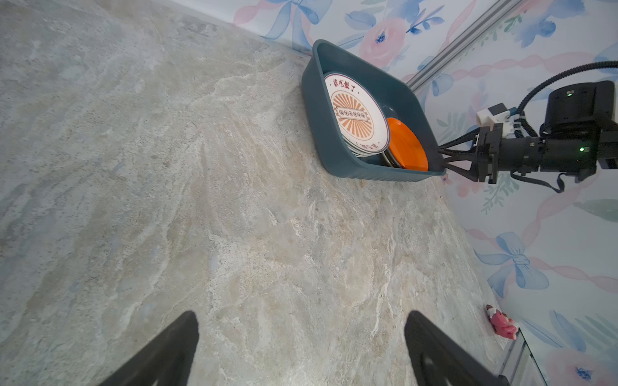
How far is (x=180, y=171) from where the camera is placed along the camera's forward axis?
247 mm

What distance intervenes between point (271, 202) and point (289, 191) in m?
0.04

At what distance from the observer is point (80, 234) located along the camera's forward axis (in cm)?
18.5

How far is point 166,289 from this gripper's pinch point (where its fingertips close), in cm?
17.2

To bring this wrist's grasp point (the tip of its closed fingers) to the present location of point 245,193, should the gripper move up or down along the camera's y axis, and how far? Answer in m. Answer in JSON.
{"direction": "up", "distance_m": 0.054}

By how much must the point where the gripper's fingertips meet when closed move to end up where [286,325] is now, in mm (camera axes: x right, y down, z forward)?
(-21, 90, 158)

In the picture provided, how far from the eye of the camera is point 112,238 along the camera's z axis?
195 mm

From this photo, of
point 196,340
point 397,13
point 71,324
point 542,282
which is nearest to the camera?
point 196,340

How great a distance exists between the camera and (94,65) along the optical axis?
0.777ft

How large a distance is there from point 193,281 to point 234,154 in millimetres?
154

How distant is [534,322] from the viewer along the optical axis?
1.831 ft

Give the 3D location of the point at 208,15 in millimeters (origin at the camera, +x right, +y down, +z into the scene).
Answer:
(-166, -293, 374)

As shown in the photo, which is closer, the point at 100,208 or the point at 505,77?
the point at 100,208

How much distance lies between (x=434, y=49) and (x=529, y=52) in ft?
0.70

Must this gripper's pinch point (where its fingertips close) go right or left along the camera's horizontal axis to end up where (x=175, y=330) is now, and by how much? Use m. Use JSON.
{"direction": "left", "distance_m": 0.048}

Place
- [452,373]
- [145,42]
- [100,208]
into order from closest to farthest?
1. [452,373]
2. [100,208]
3. [145,42]

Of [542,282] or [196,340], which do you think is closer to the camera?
[196,340]

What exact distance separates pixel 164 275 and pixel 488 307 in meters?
0.67

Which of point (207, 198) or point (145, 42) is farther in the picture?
point (145, 42)

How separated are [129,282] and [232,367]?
121mm

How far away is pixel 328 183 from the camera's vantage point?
37.6cm

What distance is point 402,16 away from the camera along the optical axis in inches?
20.07

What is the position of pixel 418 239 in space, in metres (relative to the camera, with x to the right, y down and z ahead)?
(0.248, 0.088, 0.470)

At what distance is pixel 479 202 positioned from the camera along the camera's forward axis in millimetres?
630

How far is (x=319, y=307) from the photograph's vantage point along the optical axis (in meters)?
0.28

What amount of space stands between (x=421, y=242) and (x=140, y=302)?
492 millimetres

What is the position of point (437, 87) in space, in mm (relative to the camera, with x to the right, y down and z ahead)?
(429, -329, 696)
